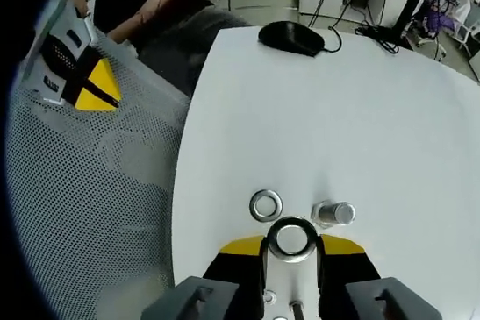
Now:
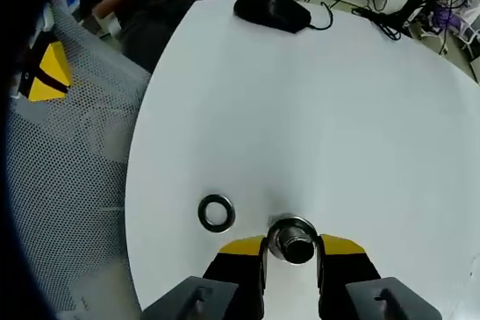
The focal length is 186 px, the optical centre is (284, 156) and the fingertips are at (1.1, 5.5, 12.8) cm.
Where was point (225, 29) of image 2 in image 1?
[253, 55]
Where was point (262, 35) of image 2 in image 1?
[284, 60]
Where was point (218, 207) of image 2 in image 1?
[267, 201]
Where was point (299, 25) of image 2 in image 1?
[315, 50]
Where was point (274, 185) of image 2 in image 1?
[300, 187]
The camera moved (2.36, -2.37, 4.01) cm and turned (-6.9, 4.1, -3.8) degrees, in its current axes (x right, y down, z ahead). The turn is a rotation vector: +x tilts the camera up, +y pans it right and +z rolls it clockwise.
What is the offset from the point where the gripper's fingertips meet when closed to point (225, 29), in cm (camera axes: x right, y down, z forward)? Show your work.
Same point in image 1: (253, 55)
Lens distortion: too large to triangulate
Depth by eye ~ 19.9 cm
Right of the camera ~ -7.9 cm
Down from the camera ~ -17.1 cm
From the fingertips = (right, down, depth) - fingertips = (-7.9, -17.1, 19.9) - (1.1, 5.5, 12.8) = (-9.0, -22.6, 7.1) cm
Between the fingers? no
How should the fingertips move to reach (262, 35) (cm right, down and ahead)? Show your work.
Same point in image 1: (284, 60)
Lens distortion: too large to triangulate
Depth by eye ~ 20.2 cm
Right of the camera ~ -2.8 cm
Down from the camera ~ -15.5 cm
From the fingertips = (right, down, depth) - fingertips = (-2.8, -15.5, 20.2) - (1.1, 5.5, 12.8) = (-3.9, -21.0, 7.4) cm
Between the fingers? no
